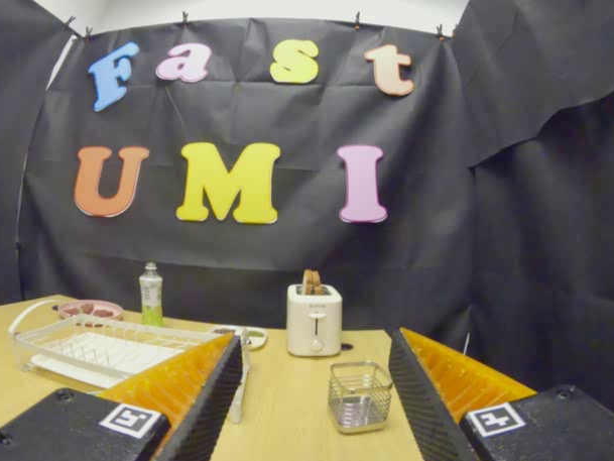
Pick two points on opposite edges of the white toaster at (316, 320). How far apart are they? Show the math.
True size ~ 12.2 cm
Edges: (286, 320), (341, 320)
Apparent size = 341 - 286 = 55 px
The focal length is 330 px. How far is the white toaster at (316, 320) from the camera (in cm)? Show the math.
Depth = focal length * true size / apparent size = 330 * 12.2 / 55 = 73.2 cm
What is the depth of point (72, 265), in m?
0.919
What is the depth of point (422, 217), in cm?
113.7
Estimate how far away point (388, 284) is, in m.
1.097
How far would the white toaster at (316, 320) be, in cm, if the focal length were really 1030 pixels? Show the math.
Depth = focal length * true size / apparent size = 1030 * 12.2 / 55 = 228.5 cm
